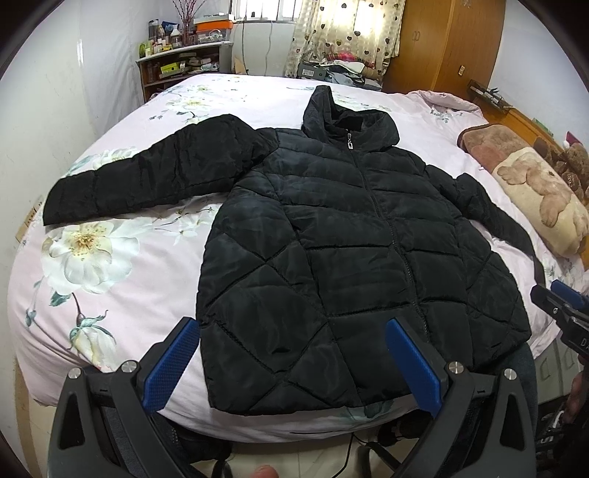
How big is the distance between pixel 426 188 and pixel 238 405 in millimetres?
431

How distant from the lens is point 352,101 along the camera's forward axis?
79.3 cm

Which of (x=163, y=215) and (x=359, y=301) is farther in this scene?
(x=163, y=215)

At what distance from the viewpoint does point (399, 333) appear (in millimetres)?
91

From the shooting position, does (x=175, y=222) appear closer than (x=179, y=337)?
No

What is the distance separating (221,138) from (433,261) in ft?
1.15

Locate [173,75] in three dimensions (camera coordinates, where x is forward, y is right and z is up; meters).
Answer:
(1.191, -0.900, 1.383)

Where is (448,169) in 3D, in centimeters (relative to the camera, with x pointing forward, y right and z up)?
(52.8, 47.8, 25.1)

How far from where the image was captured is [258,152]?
1.021 feet

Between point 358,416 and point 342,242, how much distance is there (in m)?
0.20

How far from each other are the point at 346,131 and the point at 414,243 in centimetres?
25.5

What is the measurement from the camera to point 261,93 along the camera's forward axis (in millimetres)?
713

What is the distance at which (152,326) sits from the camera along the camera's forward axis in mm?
204

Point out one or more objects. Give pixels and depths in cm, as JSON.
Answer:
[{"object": "black quilted hooded jacket", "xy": [342, 250], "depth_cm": 25.9}, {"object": "pink floral bed", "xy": [110, 294], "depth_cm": 21.1}]

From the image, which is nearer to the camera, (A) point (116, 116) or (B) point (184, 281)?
(B) point (184, 281)

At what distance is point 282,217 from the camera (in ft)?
0.85

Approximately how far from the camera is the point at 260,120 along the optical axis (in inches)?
20.98

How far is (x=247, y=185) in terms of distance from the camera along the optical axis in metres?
0.29
